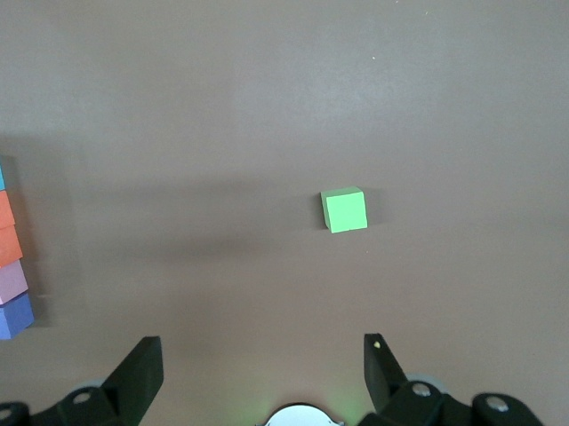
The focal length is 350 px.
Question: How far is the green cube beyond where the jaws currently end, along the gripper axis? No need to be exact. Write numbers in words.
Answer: fifteen inches

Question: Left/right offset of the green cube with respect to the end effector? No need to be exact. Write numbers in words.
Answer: four inches to the right

